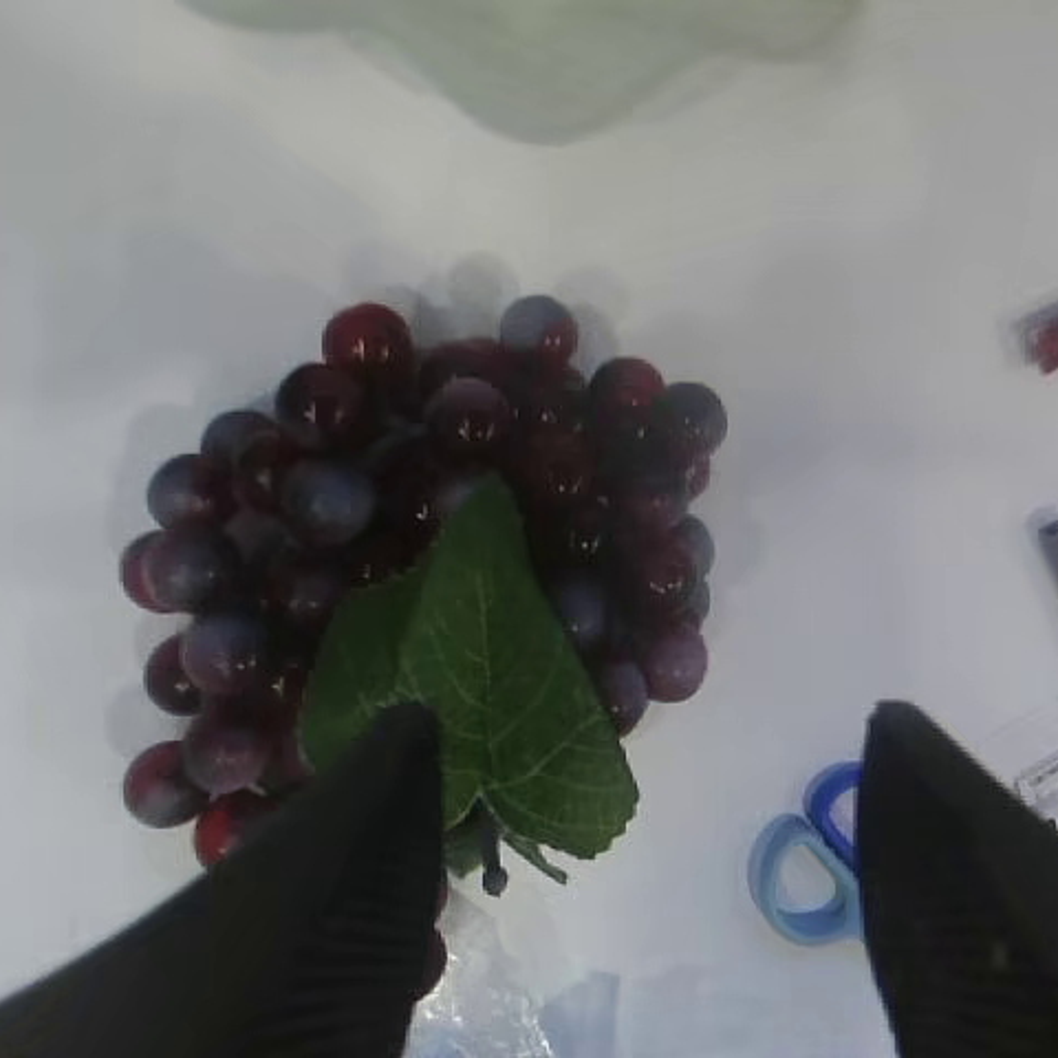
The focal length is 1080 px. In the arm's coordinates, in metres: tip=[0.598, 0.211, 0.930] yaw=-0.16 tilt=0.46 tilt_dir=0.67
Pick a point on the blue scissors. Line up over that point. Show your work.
Blue scissors: pixel (812, 832)
Going straight down, the gripper lands at: (542, 681)
Gap right in the image: about 0.100 m
Gap up in the image: about -0.067 m
Image right, in the arm's axes = (cos(yaw), sin(yaw)) = (cos(-0.16), sin(-0.16)) = (0.987, -0.159)
Image up, in the arm's axes = (-sin(yaw), cos(yaw)) = (0.159, 0.987)
Move = gap right * image right + gap up * image up = 0.100 * (0.987, -0.159) + (-0.067) * (0.159, 0.987) = (0.088, -0.082) m
New position = tip + move = (0.598, 0.211) + (0.088, -0.082) = (0.686, 0.129) m
Length of the move = sqrt(0.088^2 + (-0.082)^2) = 0.120 m
Lined up already (within 0.02 m)? 0.120 >= 0.02, so no
